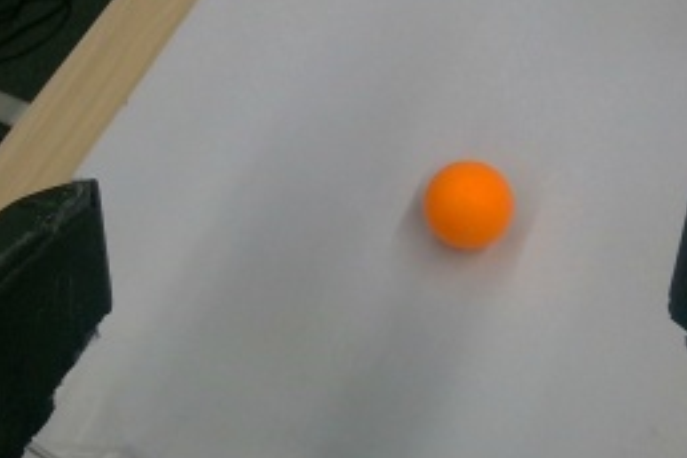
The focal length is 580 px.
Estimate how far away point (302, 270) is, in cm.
29.8
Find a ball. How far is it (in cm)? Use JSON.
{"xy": [467, 203], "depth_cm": 25.3}
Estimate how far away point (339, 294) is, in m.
0.287
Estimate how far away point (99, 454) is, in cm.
27.9
